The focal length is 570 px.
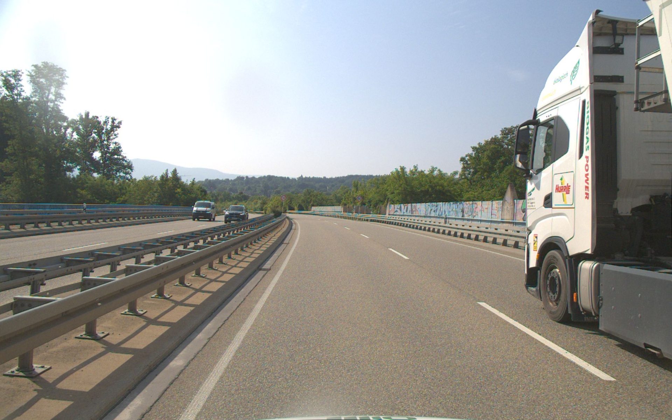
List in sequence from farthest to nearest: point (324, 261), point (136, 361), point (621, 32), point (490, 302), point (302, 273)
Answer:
point (324, 261)
point (302, 273)
point (490, 302)
point (621, 32)
point (136, 361)

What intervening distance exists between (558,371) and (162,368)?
378 centimetres

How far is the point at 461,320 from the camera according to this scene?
794 centimetres

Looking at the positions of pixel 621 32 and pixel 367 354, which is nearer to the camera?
pixel 367 354

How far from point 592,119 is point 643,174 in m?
1.16

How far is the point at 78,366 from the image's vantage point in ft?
16.4

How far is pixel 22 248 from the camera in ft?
62.2

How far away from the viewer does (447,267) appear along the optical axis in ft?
49.3

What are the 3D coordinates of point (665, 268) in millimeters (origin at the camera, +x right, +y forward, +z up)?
(3425, 5978, -629)

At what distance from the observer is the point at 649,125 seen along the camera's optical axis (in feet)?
20.5

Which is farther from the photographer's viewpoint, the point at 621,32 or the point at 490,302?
the point at 490,302

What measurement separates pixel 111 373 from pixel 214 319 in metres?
2.77

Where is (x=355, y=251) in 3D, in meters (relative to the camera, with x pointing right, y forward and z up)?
(0.50, 19.54, -1.49)

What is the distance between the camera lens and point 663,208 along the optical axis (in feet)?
18.2

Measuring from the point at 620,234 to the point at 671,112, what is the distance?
1457mm

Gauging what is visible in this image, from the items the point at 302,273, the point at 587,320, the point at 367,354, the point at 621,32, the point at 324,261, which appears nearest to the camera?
the point at 367,354

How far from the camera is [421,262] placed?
16.2 metres

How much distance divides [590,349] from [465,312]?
7.78ft

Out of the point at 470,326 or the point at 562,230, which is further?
the point at 562,230

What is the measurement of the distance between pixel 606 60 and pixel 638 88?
3.44ft

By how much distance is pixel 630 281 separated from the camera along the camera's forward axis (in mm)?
6164

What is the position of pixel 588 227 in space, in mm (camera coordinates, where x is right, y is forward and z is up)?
(3116, 7142, -252)

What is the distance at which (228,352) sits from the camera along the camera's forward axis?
238 inches
